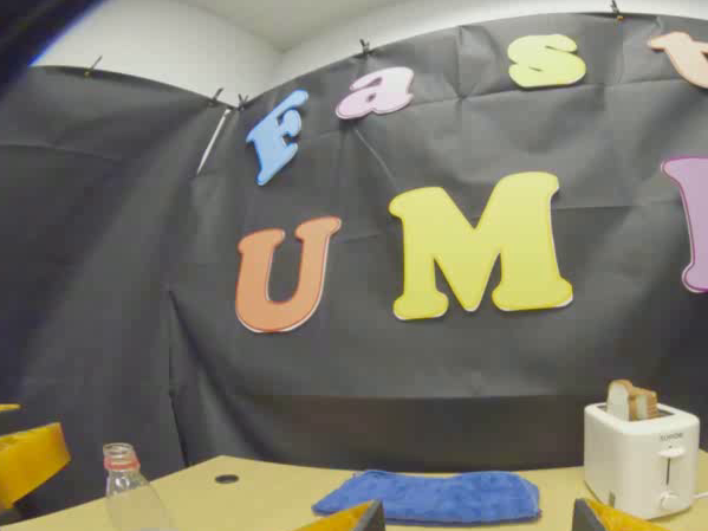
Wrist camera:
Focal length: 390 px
Input: Tell me if the blue cloth @ (429, 497) is nearer to the camera than 30 centimeters. True or false?
Output: false
Input: Is the spot at pixel (512, 353) nearer than 79 centimeters to the camera or not? True or false?
Output: true
Input: Give me the direct distance from the blue cloth @ (429, 497) to the white toaster @ (640, 457). Give it in cm.
Output: 32.5 centimeters
Input: How far apart, point to point, are the spot at pixel (539, 302) and the spot at pixel (462, 96)? Give it in cm.
Output: 61.6 centimeters
